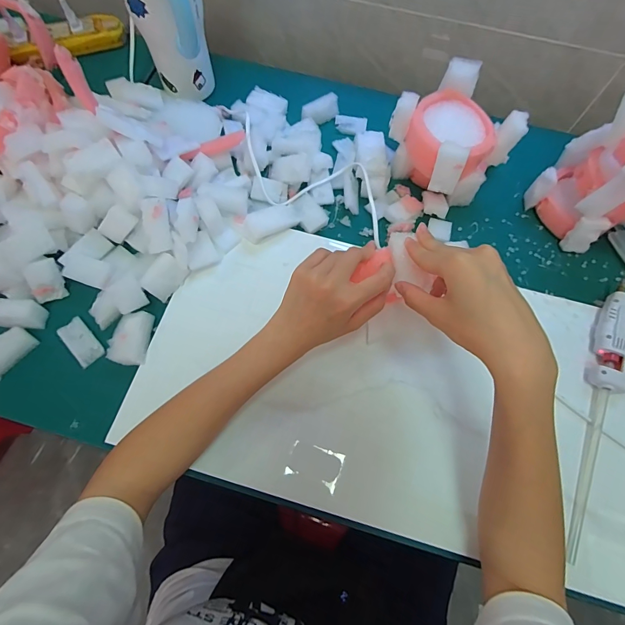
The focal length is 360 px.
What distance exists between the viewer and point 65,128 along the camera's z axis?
0.416 m

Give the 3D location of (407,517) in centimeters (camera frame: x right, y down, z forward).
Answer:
(9.4, 20.2, 36.0)

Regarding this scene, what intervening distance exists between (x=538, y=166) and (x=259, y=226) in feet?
1.277

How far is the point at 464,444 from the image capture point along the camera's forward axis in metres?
0.376

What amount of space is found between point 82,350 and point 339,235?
333 millimetres

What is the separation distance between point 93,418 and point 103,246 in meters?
0.198

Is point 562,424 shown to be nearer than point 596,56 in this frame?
Yes

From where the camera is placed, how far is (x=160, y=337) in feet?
1.376

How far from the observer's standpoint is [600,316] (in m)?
0.422

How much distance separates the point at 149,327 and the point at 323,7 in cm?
58.7

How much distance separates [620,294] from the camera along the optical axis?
42.1cm

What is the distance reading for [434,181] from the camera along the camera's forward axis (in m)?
0.422

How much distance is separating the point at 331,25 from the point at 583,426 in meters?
0.701

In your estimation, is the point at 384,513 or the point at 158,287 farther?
the point at 158,287

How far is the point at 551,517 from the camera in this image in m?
0.267

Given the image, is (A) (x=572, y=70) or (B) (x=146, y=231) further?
(A) (x=572, y=70)

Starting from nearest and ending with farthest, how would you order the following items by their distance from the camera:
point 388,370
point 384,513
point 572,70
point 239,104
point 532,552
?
1. point 532,552
2. point 384,513
3. point 388,370
4. point 239,104
5. point 572,70

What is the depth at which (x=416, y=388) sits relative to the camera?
398 millimetres

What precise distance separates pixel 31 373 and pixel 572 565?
0.585m

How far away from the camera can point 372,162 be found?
47.7 cm

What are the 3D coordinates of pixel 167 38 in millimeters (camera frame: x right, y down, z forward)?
(-184, -349, 462)

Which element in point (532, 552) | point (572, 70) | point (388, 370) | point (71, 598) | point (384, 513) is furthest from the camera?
point (572, 70)

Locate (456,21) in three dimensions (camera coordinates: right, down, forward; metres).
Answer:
(0.225, -0.455, 0.568)
